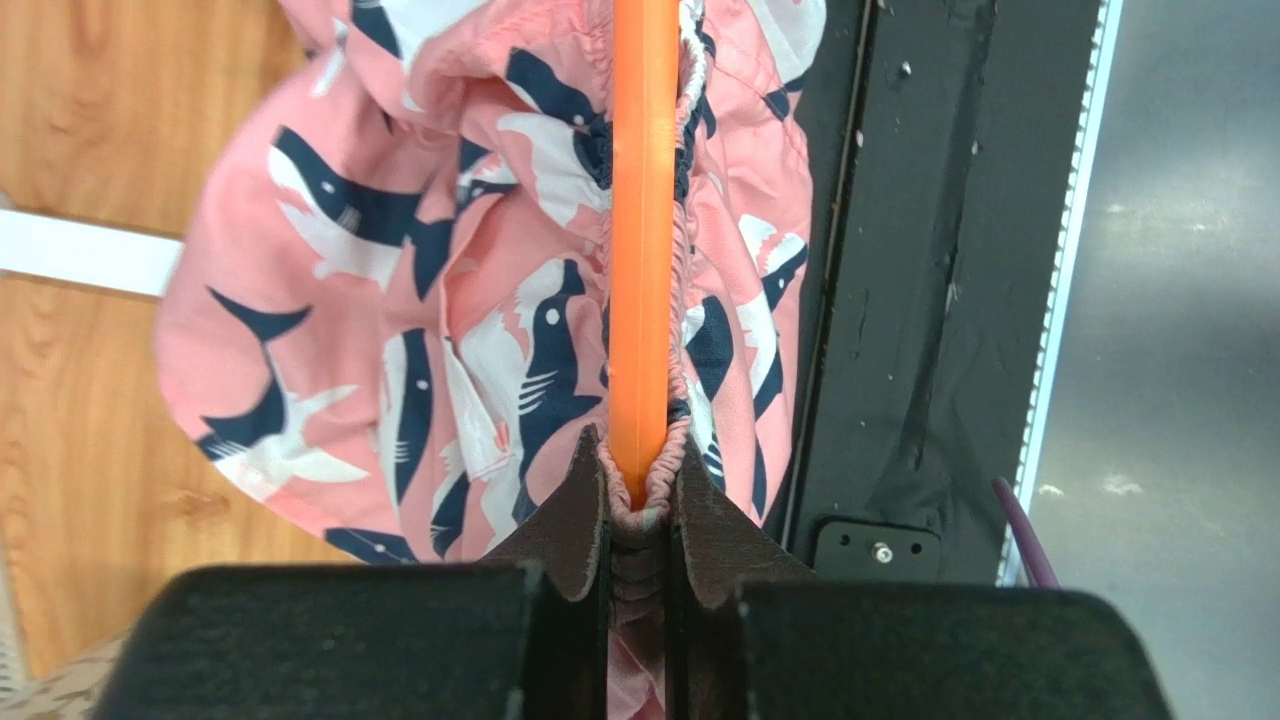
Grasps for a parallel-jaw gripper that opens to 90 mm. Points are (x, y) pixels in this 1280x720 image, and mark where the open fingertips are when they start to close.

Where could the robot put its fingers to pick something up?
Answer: [[976, 513], [1030, 508]]

